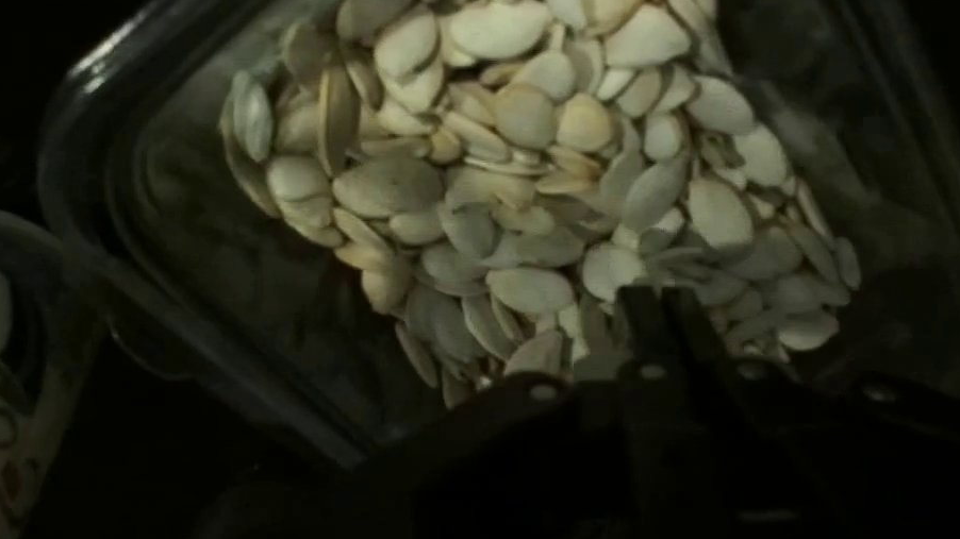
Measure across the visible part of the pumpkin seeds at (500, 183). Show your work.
Real span: about 9.7 cm
Endpoints: (339, 259), (734, 74)
Apparent span = sqrt((734 - 339)^2 + (259 - 74)^2) = 436 px
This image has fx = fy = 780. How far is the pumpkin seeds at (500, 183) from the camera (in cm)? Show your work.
Distance = focal length * real span / apparent span = 780 * 9.7 / 436 = 17.4 cm
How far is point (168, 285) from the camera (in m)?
0.143
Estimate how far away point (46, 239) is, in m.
0.202
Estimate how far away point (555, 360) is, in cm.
19.3
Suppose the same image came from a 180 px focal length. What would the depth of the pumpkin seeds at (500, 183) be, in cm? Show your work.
Distance = focal length * real span / apparent span = 180 * 9.7 / 436 = 4.0 cm
